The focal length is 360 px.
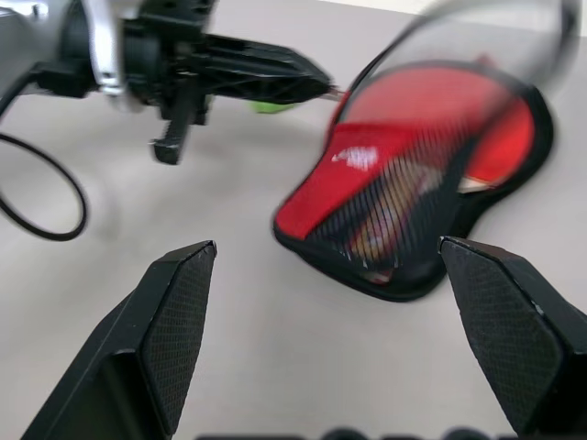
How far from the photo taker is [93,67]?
198mm

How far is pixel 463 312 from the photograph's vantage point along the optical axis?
0.302 ft

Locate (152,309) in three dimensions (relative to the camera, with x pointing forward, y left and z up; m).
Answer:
(0.066, 0.025, -0.016)

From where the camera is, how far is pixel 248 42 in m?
0.221

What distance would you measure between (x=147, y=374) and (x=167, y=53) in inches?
7.54

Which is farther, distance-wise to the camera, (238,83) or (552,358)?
(238,83)

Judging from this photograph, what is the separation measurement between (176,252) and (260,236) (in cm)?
18.3

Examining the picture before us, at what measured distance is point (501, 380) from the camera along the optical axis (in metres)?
0.075

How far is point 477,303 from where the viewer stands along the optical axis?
85mm

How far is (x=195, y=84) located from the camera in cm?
21.7

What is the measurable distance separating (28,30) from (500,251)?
0.792ft

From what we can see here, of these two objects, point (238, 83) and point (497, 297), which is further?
point (238, 83)

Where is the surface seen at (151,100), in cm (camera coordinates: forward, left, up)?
(21.5, 8.3, 7.2)

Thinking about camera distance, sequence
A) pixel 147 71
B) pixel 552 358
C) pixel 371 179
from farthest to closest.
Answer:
pixel 371 179 → pixel 147 71 → pixel 552 358

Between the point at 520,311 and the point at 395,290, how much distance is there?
16.9cm

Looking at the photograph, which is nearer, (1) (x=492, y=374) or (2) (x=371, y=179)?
(1) (x=492, y=374)

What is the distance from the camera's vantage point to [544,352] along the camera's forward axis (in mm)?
62

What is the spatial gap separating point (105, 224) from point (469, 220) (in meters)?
0.275

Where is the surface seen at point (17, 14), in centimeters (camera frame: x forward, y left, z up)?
(18.6, 14.3, 10.8)

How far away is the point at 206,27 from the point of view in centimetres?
20.3

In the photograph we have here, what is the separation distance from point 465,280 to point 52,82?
226mm

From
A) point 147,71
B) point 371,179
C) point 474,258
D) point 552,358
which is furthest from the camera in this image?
point 371,179

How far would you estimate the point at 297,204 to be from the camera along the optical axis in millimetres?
265
